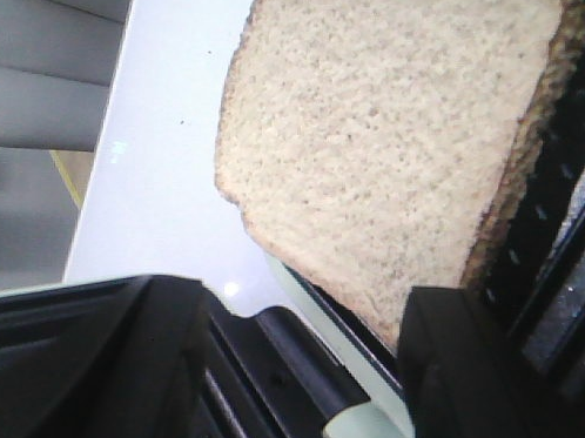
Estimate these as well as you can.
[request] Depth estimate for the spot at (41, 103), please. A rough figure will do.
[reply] 103 cm
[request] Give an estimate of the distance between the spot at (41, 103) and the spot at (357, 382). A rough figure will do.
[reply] 99 cm
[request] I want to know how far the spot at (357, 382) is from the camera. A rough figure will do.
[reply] 19 cm
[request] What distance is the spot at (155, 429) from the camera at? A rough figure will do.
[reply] 8 cm
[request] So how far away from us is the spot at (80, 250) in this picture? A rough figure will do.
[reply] 58 cm
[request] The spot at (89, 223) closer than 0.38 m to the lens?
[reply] nope
